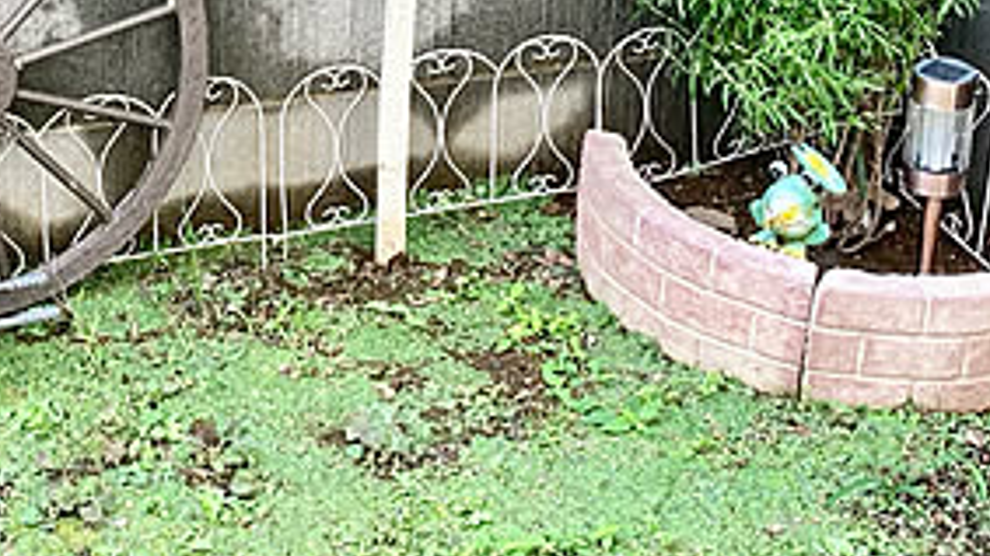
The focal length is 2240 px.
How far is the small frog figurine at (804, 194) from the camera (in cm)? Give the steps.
Edges: (812, 146), (773, 249)
True size ≈ 19.1 cm
Size in pixels = sqrt((812 - 773)^2 + (249 - 146)^2) = 110 px
Distance = focal length * true size / size in pixels = 2240 * 19.1 / 110 = 388.9 cm
